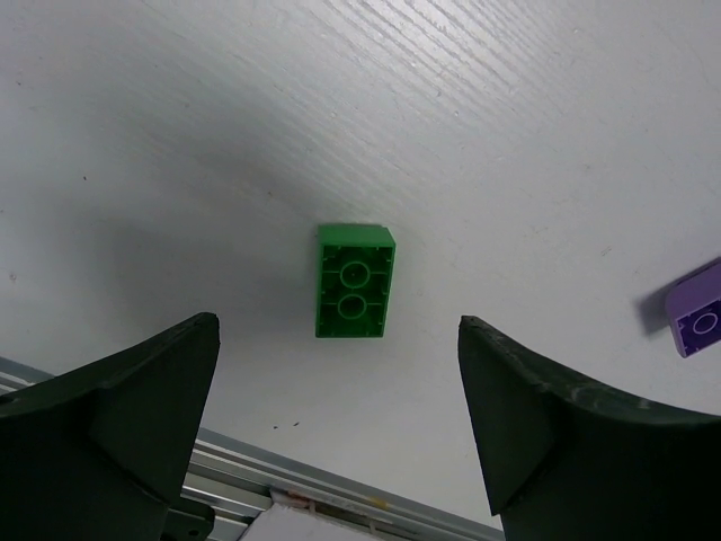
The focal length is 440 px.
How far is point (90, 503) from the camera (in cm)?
8.0
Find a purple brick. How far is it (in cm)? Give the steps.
Location: (694, 298)
Edges: (693, 275), (693, 353)
Span in pixels = 353 − 275 = 78 px
True span ≈ 4.2 cm
Depth = focal length × true span ÷ span in pixels = 440 × 4.2 ÷ 78 = 23.7 cm
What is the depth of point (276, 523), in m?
0.289
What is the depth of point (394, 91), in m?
0.177
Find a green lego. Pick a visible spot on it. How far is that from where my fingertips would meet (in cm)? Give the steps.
Where the fingertips would meet: pixel (336, 324), depth ≈ 14.9 cm
Green lego: pixel (356, 250), depth ≈ 18.9 cm
Ahead = object depth − fingertip depth = 18.9 − 14.9 = 4.0 cm
Right of the fingertips ≈ 0.7 cm
Down from the fingertips ≈ -2.7 cm
Total distance = √(ahead² + right² + down²) = √(4.0² + 0.7² + (-2.7)²) = 4.9 cm
